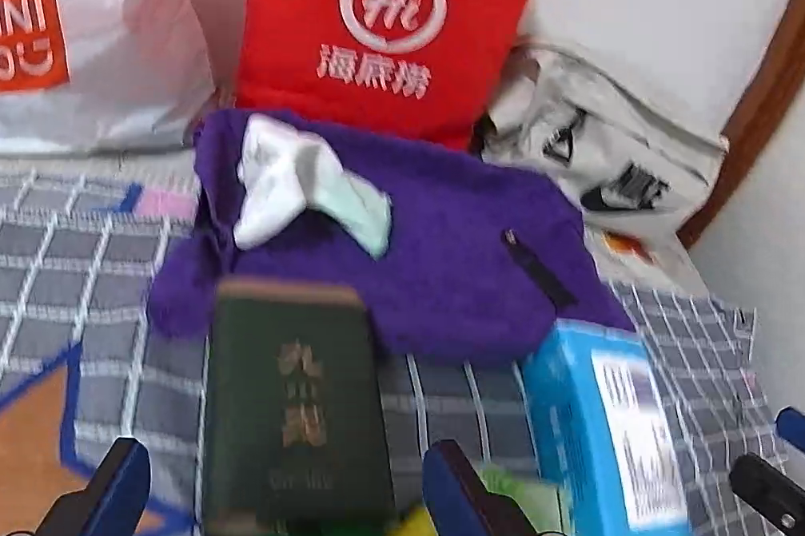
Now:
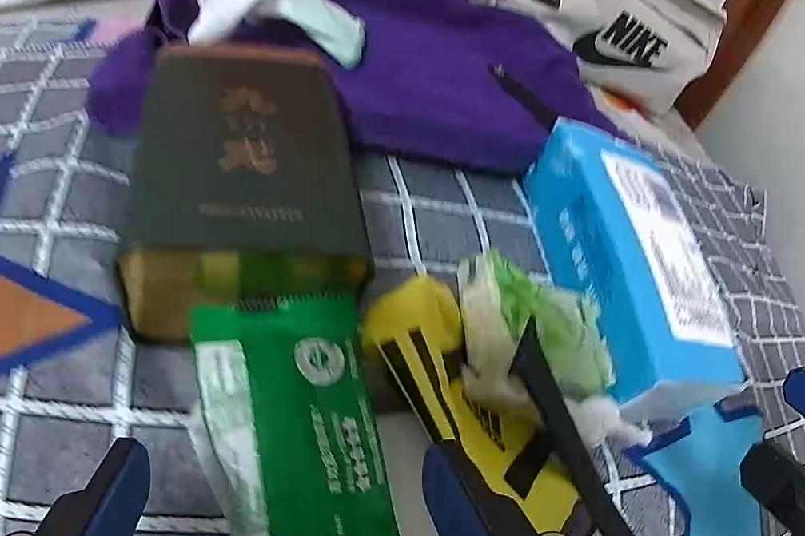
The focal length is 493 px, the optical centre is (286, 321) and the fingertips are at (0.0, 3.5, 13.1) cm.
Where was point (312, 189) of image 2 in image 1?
[351, 454]
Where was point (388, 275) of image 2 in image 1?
[404, 481]
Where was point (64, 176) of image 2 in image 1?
[132, 385]
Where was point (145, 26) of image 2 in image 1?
[195, 224]
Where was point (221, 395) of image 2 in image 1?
out of view
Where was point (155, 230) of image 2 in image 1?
[235, 496]
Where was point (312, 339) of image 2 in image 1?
out of view
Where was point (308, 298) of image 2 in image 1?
[343, 527]
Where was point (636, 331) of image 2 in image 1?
[600, 528]
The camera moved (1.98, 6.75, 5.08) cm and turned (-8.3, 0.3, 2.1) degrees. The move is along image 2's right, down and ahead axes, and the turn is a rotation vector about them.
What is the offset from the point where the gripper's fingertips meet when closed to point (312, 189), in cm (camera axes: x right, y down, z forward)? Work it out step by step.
Match in image 1: (351, 454)
Lens distortion: small
Without the rotation = (351, 454) rotated by (8.3, -0.3, -2.1) degrees = (350, 377)
Disparity in y = 377 - 189 = 188 px
Pixels from centre = 377 - 321 = 56 px
Depth = (focal length × move down - pixels from centre × move ahead) / disparity = (493 × 6.75 - 56 × 5.08) / 188 = (3327.75 - 284.48) / 188 = 3043.27 / 188 = 16.2 cm
Right of the camera = (x - centre x) × depth / focal length = (312 - 286) × 16.2 / 493 = 0.9 cm
Down from the camera = (y - centre y) × depth / focal length = (189 - 321) × 16.2 / 493 = -4.3 cm
Offset = (right, down, depth) - fingertips = (0.9, -4.3, 16.2) - (0.0, 3.5, 13.1) = (0.9, -7.8, 3.1) cm
Between the fingers? no
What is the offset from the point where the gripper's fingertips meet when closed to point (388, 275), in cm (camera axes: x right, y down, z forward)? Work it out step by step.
Match in image 1: (404, 481)
Lens distortion: too large to triangulate
Depth by eye ≈ 22.0 cm
Right of the camera ≈ 4.7 cm
Down from the camera ≈ -2.1 cm
Offset = (right, down, depth) - fingertips = (4.7, -2.1, 22.0) - (0.0, 3.5, 13.1) = (4.7, -5.6, 8.9) cm
Between the fingers? no
